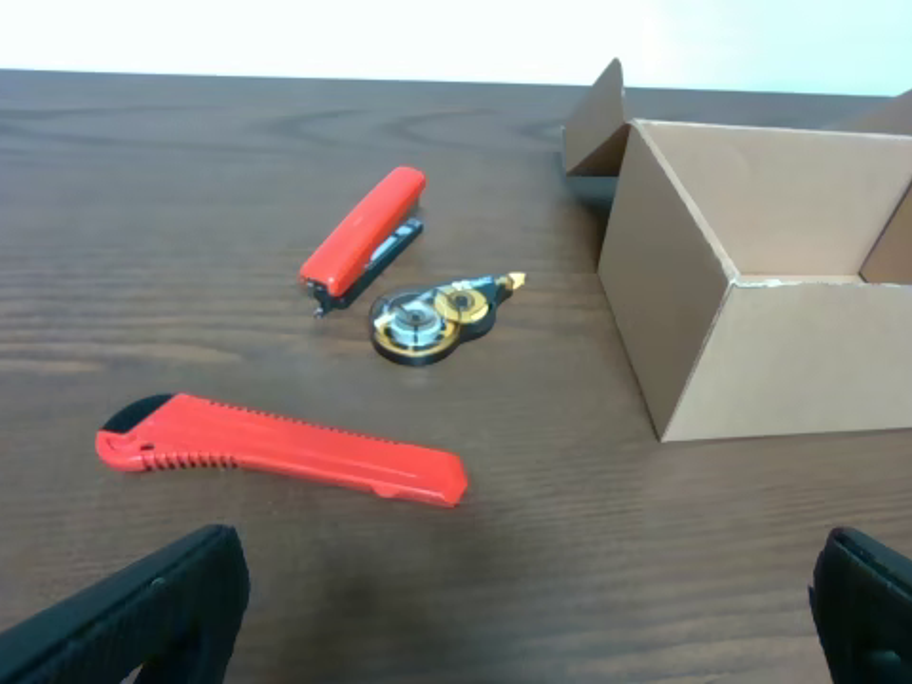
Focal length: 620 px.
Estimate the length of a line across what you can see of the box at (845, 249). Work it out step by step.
True size ≈ 16.7 cm
Endpoints: (839, 127), (856, 430)
Size in the image = sqrt((856 - 839)^2 + (430 - 127)^2) = 303 px
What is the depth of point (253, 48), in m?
0.527
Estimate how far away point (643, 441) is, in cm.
29.3
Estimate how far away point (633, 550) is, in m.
0.252
